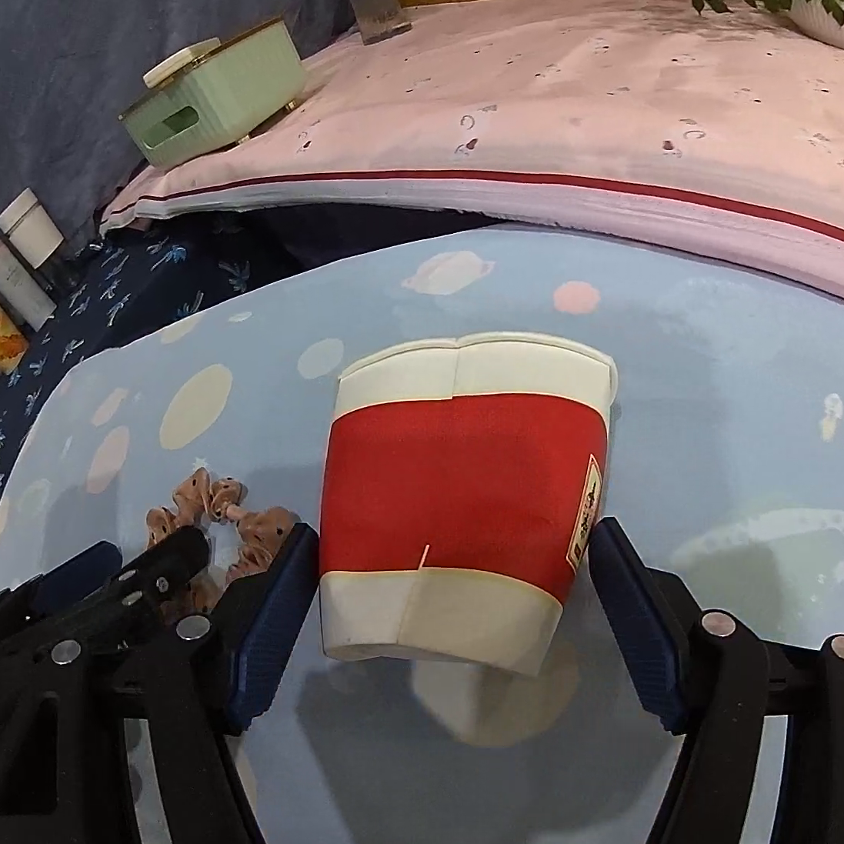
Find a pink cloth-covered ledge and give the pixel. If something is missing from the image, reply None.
(607, 109)
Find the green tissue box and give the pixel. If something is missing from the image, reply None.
(215, 94)
